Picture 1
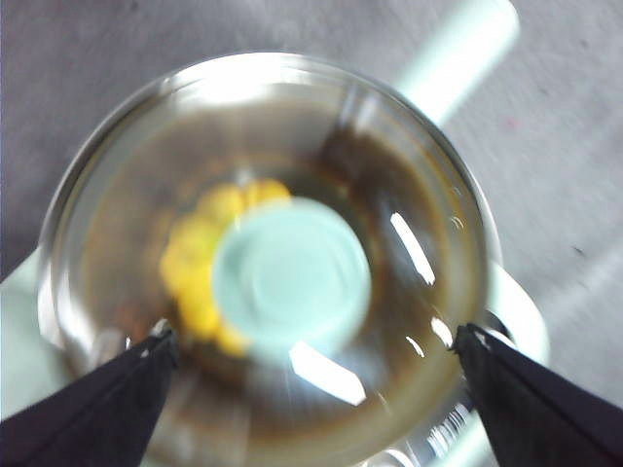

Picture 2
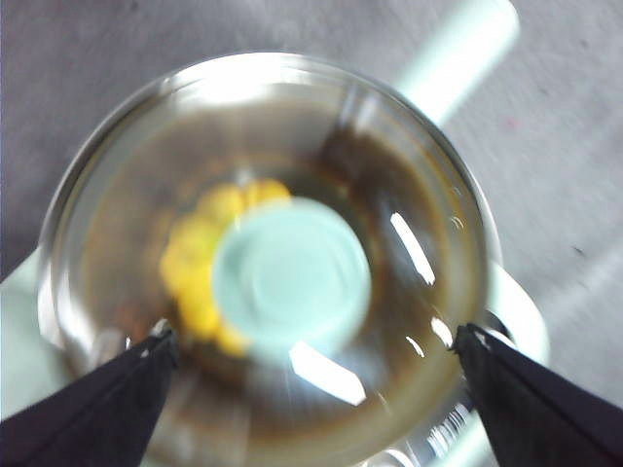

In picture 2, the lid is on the left.
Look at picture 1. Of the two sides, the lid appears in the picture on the left.
